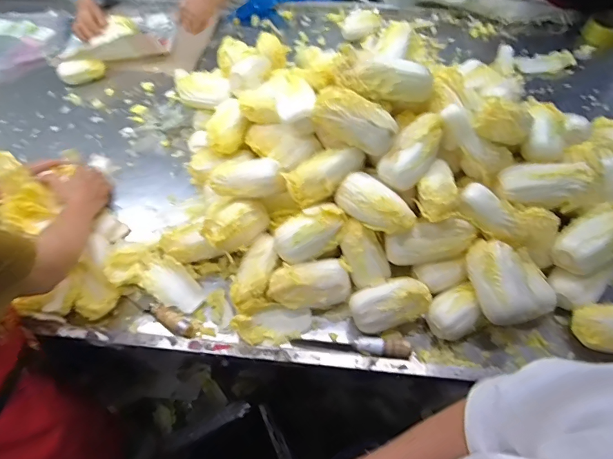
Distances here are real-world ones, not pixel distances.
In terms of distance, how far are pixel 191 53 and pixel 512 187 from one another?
93.2cm

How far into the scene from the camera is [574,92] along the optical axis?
1.051m

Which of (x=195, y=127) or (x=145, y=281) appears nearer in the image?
(x=145, y=281)

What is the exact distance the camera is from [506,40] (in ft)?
3.855

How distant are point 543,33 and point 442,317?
100.4cm

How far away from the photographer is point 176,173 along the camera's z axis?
37.08 inches

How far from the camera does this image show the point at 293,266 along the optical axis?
71.0cm

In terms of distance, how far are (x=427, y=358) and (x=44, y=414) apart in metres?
0.640

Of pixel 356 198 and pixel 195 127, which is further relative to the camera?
pixel 195 127

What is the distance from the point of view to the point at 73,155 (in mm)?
948

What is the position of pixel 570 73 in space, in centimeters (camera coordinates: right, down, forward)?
(69.9, -41.2, 108.1)

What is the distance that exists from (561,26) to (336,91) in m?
0.914

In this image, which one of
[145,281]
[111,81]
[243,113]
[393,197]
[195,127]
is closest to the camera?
[393,197]

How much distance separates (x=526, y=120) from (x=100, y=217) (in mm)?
840

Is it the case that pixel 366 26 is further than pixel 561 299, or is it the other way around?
pixel 366 26

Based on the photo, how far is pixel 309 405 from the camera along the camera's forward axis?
1133 millimetres

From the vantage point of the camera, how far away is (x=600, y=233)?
0.662 metres

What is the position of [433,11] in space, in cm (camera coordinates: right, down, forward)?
(38.6, -66.1, 125.0)

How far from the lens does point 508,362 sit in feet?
2.216

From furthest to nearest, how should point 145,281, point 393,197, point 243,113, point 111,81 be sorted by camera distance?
point 111,81, point 243,113, point 145,281, point 393,197

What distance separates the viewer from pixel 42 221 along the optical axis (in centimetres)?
80.1

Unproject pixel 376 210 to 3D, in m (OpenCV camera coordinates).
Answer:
(0.114, -0.031, 0.675)

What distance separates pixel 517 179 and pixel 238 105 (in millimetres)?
534
